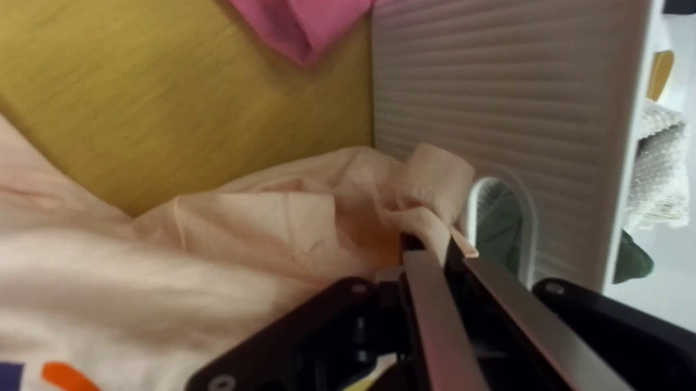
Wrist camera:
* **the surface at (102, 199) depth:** 20.1 cm.
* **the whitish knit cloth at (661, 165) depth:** 29.1 cm.
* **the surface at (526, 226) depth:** 16.1 cm.
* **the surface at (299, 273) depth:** 18.3 cm.
